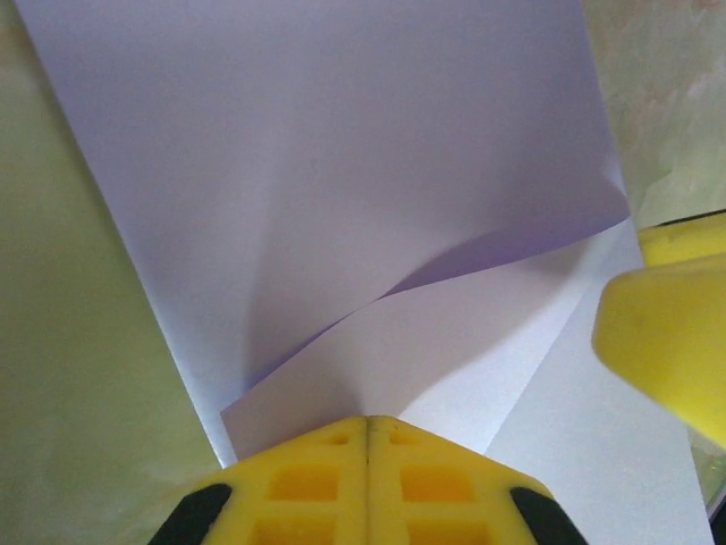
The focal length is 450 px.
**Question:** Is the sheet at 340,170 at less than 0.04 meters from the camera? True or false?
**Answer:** false

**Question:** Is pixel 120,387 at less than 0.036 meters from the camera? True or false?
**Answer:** false

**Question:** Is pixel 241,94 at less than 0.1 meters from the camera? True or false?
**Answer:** true

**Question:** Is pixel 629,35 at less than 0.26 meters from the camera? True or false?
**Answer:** true

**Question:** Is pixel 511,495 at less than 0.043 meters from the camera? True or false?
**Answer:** false

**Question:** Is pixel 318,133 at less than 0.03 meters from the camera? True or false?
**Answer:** false

